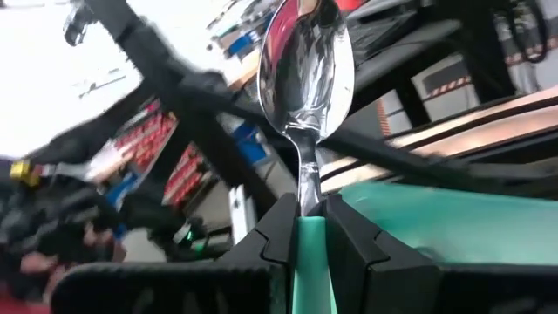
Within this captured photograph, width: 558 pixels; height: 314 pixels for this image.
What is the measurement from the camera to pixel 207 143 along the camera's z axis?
12.43 inches

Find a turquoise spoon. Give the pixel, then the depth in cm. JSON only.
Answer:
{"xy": [307, 60], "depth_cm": 11.7}

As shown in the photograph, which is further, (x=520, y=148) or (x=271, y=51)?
(x=520, y=148)

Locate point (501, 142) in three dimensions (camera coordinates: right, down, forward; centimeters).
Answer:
(22.6, -1.7, 28.8)

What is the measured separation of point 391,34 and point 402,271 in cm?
70.7

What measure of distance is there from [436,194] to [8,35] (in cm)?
377.8

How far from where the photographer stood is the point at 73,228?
42.2 centimetres

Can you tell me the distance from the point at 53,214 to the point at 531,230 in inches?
22.20

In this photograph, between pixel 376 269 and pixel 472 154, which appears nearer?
pixel 376 269

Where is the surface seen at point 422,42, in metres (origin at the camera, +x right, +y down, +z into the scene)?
(0.284, -0.235, 0.565)

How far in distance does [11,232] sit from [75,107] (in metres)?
3.123

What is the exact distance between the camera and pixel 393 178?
26.3 cm

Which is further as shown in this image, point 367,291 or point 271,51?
point 271,51

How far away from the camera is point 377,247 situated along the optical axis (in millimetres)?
65

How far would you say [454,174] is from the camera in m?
0.237

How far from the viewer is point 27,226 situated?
1.323 ft

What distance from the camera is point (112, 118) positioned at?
1.590ft

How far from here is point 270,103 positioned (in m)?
0.116
